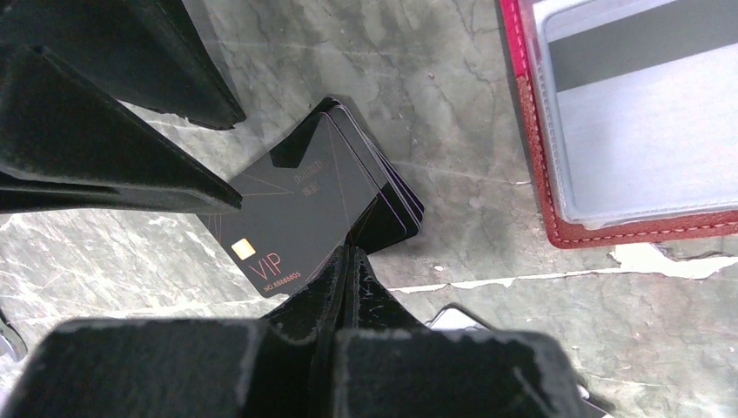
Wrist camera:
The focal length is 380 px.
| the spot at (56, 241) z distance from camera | 23.4cm. |
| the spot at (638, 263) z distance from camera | 12.0cm. |
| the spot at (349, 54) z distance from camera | 12.2cm. |
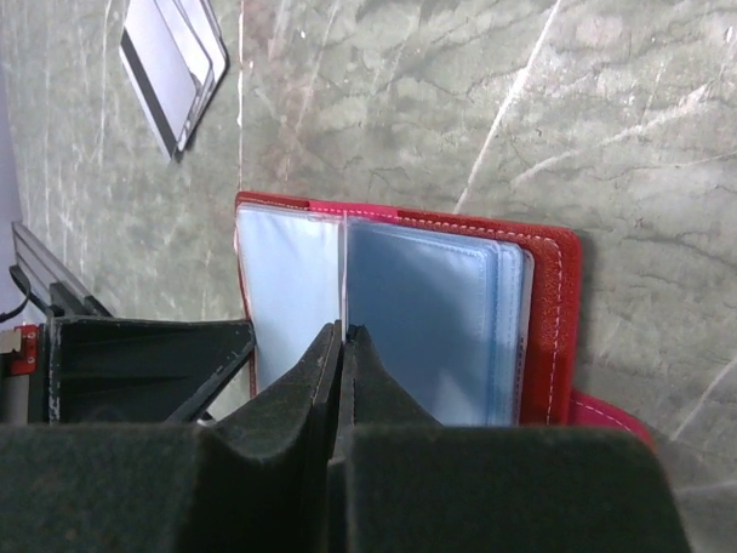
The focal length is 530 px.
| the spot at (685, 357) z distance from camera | 11.4cm. |
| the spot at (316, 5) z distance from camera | 18.0cm. |
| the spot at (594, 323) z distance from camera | 12.8cm. |
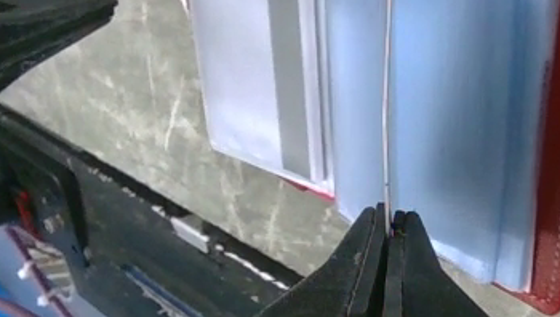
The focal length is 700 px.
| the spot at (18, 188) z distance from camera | 49.4cm. |
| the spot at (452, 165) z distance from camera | 18.8cm. |
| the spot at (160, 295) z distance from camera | 41.3cm. |
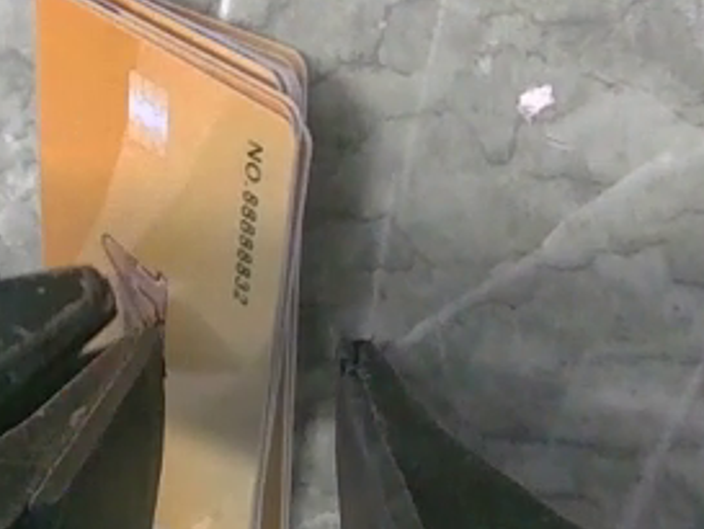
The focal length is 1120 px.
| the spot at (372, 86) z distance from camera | 13.5cm. |
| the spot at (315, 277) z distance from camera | 15.4cm. |
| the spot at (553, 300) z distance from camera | 12.7cm. |
